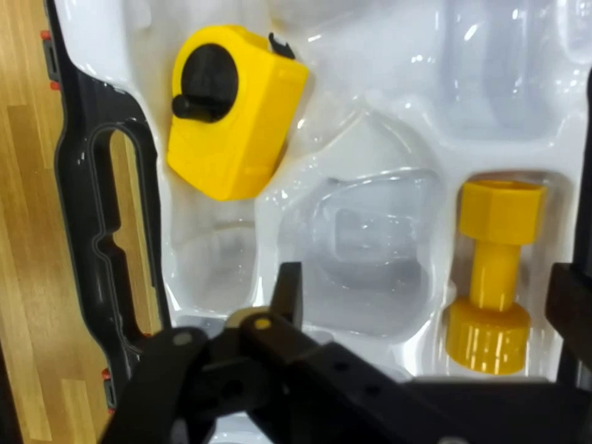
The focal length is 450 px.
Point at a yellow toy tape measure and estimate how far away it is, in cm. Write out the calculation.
Pixel: (257, 117)
Opposite edges: (200, 190), (253, 33)
Apparent size = √((253 - 200)² + (190 - 33)²) = 166 px
Physical size ≈ 6.3 cm
Distance = focal length × physical size / apparent size = 450 × 6.3 / 166 = 17.1 cm
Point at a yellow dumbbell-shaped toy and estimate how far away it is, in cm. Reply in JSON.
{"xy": [496, 271], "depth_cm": 15.0}
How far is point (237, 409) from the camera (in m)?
0.12
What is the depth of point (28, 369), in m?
0.44
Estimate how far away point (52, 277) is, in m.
0.41
